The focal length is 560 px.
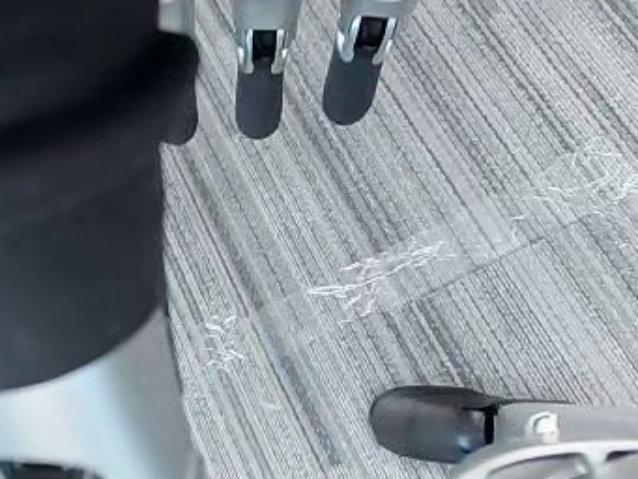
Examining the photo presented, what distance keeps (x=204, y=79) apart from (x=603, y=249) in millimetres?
452

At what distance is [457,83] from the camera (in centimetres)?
62.9

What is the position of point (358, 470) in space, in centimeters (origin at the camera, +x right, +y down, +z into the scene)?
(3.6, 22.5, 56.6)

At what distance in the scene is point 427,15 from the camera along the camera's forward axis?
0.650 metres

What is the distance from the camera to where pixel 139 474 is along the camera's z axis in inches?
2.57

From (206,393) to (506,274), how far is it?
0.324m

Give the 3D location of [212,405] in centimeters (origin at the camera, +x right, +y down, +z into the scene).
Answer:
(-11.5, 18.0, 59.9)

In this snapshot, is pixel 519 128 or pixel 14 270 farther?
pixel 519 128

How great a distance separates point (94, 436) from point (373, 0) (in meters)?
0.111

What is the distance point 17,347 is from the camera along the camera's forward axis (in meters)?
0.052

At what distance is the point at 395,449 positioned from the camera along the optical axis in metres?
0.561

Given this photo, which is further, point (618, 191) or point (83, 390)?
point (618, 191)

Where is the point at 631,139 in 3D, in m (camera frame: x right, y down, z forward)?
(0.280, -0.092, 0.594)

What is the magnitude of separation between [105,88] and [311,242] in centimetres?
57.0

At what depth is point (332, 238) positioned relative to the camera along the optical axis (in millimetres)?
615

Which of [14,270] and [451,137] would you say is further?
[451,137]

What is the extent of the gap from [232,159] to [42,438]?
24.03 inches

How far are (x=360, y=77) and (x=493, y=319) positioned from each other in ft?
1.496

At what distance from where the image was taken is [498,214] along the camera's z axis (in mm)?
597

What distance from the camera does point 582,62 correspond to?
615 mm

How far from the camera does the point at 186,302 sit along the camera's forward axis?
627 millimetres
